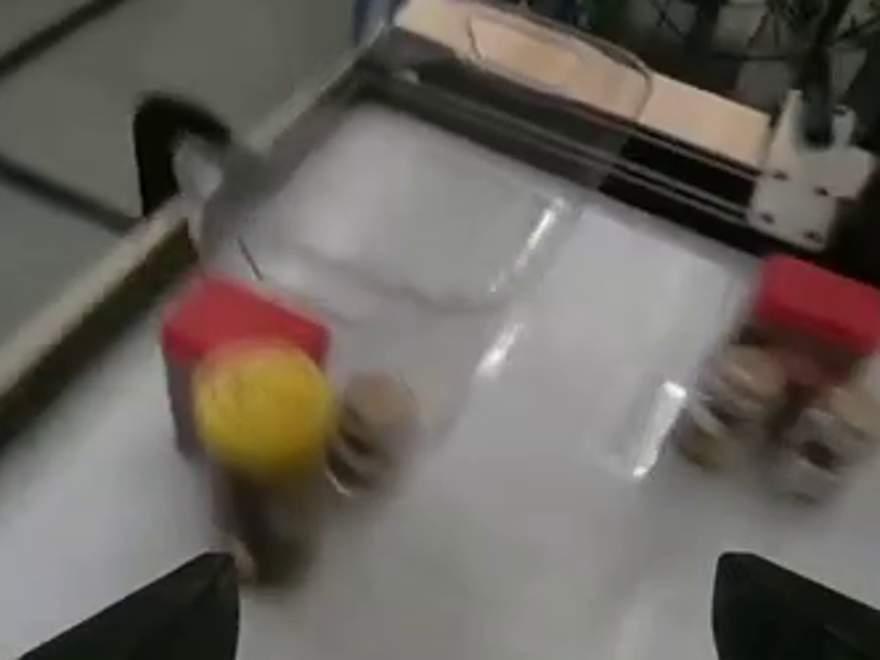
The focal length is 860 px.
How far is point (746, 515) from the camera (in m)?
0.441
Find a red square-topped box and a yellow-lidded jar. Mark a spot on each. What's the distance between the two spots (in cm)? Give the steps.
Red square-topped box: at (221, 316), depth ≈ 36.4 cm
Yellow-lidded jar: at (261, 385), depth ≈ 31.6 cm
Gap in the image plane ≈ 4.1 cm
Depth gap = 36.4 − 31.6 = 4.8 cm
Total distance = √(gap in the image plane² + depth gap²) = √(4.1² + 4.8²) = 6.3 cm
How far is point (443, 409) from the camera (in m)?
0.459
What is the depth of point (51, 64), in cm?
205.9
